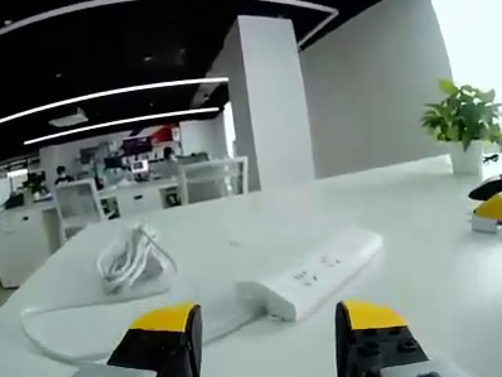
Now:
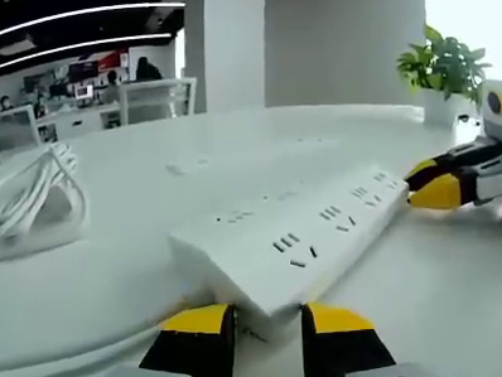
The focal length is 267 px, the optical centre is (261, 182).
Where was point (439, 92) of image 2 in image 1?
[458, 144]
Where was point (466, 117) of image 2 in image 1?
[495, 157]
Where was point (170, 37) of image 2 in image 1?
[218, 111]
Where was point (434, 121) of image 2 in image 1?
[459, 172]
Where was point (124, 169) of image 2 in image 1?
[196, 243]
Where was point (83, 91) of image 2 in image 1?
[139, 165]
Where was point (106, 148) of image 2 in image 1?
[177, 225]
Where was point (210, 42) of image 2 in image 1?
[255, 116]
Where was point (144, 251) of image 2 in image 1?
[219, 295]
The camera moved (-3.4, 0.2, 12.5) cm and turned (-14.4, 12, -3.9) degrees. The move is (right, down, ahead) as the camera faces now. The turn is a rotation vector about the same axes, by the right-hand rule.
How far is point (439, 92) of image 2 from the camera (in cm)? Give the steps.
Same point in image 1: (458, 144)
Lens distortion: too large to triangulate
Estimated depth ≈ 69.8 cm
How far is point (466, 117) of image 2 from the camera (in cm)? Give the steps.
Same point in image 1: (495, 157)
Lens distortion: too large to triangulate
Estimated depth ≈ 98.6 cm
